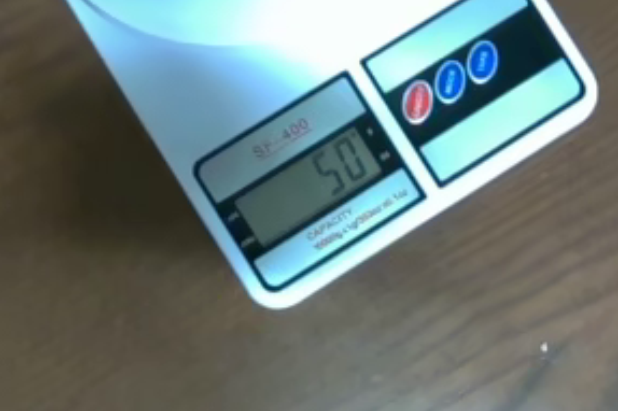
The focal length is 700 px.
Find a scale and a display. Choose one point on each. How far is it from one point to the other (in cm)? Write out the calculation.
Scale: pixel (345, 80), depth ≈ 25.6 cm
Display: pixel (326, 175), depth ≈ 25.5 cm
Offset in the image plane ≈ 3.6 cm
Depth offset = 25.6 - 25.5 = 0.1 cm
Distance = √(offset in the image plane² + depth offset²) = √(3.6² + 0.1²) = 3.6 cm
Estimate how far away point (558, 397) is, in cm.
25.9
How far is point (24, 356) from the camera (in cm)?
26.6
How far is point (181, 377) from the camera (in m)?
0.263
